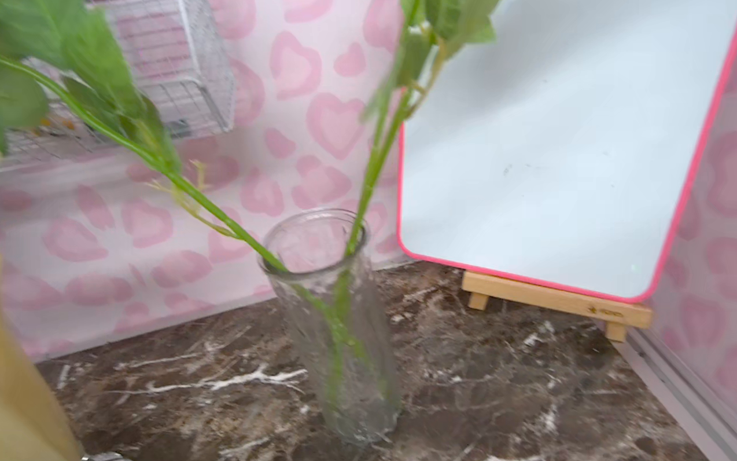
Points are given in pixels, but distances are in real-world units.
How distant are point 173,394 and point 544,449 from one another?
0.400 metres

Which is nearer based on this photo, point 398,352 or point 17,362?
point 17,362

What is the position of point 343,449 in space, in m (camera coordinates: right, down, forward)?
(-0.022, 0.194, 0.356)

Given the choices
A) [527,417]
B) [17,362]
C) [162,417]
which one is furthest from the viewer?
[162,417]

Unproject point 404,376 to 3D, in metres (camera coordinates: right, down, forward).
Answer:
(0.041, 0.148, 0.407)

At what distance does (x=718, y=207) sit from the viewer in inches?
13.58

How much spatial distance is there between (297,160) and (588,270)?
0.367 m

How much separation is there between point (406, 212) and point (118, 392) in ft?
1.284

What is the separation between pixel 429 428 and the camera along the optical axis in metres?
0.354

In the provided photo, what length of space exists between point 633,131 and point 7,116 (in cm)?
47.9

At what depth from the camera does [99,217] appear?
51.8 centimetres

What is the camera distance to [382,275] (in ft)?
1.812

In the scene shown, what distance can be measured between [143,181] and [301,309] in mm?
339

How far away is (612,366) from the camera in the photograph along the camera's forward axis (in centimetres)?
36.4

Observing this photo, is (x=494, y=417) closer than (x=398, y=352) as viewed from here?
Yes

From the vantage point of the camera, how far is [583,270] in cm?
38.9

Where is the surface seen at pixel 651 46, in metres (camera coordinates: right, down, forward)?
(0.241, -0.145, 0.323)

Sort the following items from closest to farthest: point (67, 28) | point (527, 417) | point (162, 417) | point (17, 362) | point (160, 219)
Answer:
point (67, 28) → point (17, 362) → point (527, 417) → point (162, 417) → point (160, 219)

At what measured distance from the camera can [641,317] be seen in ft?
1.194

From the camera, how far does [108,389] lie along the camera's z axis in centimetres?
47.6

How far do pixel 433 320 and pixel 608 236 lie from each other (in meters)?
0.210

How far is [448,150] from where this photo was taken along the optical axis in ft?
1.394

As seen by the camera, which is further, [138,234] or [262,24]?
[138,234]
